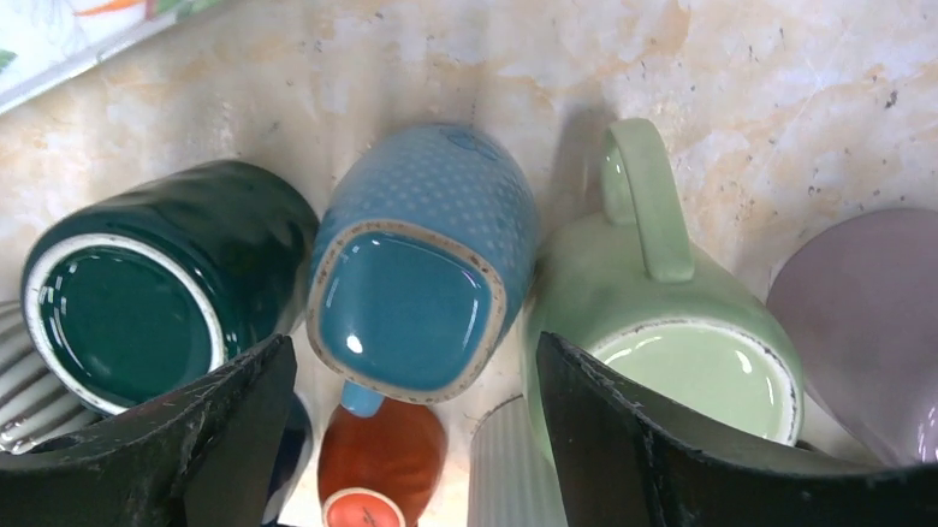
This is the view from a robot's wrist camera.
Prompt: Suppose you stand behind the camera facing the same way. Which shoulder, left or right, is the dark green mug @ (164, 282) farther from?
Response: right

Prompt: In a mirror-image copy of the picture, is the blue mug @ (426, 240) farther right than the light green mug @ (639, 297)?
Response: yes

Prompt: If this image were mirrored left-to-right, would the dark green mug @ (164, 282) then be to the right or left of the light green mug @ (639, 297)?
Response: right

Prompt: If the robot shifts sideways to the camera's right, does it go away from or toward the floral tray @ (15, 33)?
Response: away from

